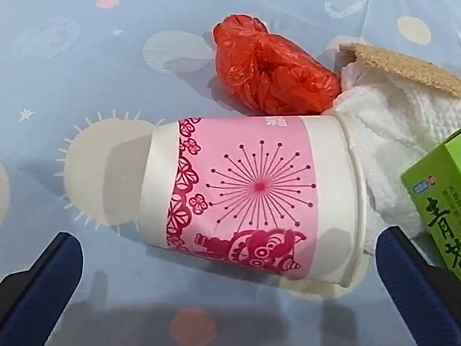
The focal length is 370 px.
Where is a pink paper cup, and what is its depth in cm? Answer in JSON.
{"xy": [266, 194], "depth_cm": 13.3}
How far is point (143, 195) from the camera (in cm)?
13.1
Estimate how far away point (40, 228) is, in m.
0.160
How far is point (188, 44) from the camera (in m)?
0.250
